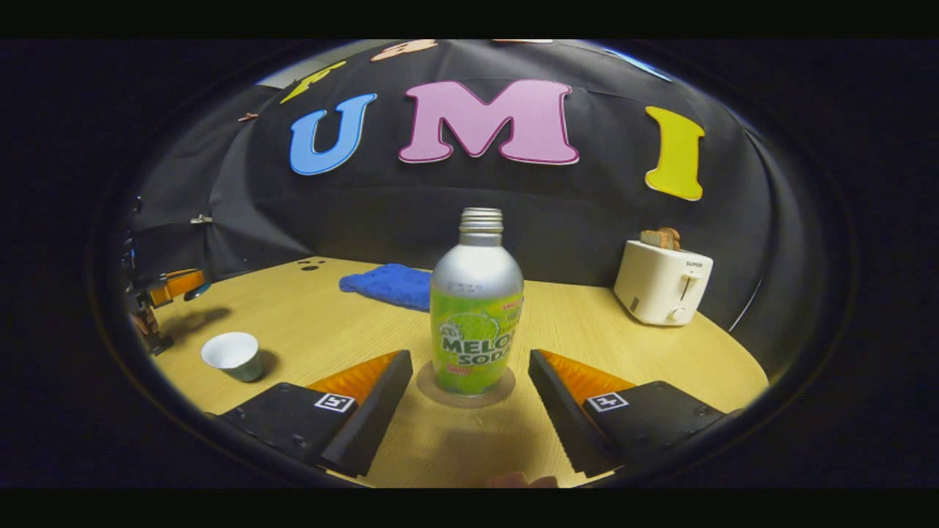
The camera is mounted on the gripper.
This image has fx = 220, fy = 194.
Need the closer of the white toaster and the round brown coaster to the camera. Tell me briefly.

That would be the round brown coaster.

the green label how wide
No need to be exact. Tell me briefly.

Somewhere near 0.06 m.

For this image, determine the depth of the green label. No need to be exact. Tell me briefly.

Approximately 0.14 m.

What is the distance between the round brown coaster @ column 467, row 402 and the white toaster @ column 643, row 287, measured point to point? No need to be exact. Tell me briefly.

That's roughly 0.33 m.

